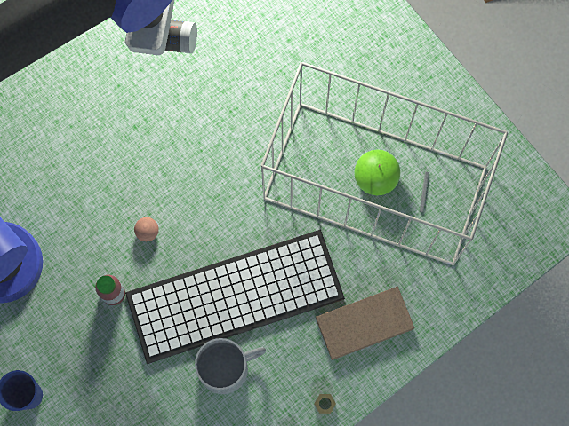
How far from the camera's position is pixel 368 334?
1965 millimetres

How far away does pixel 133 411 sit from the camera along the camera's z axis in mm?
1954

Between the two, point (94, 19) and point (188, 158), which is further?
point (188, 158)

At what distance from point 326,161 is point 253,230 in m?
0.18

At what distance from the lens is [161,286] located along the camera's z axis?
199.0 cm

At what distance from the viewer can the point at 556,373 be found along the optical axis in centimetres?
273.6

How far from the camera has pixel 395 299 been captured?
1980mm

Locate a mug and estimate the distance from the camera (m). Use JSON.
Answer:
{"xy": [224, 365], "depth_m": 1.969}

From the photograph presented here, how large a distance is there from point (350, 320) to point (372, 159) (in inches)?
11.08

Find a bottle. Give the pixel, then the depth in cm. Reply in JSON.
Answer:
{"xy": [110, 289], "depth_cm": 191.6}

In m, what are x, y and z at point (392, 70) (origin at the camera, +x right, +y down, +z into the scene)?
(0.198, -0.261, 2.104)

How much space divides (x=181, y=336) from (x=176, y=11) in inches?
24.04

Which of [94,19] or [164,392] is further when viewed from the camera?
[164,392]

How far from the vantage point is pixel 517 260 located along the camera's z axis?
6.621 feet

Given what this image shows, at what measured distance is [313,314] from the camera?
2.00 metres

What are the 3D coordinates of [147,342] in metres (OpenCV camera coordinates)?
(-0.235, 0.221, 1.966)

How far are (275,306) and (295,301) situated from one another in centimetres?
3.7

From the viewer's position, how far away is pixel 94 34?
6.961 feet
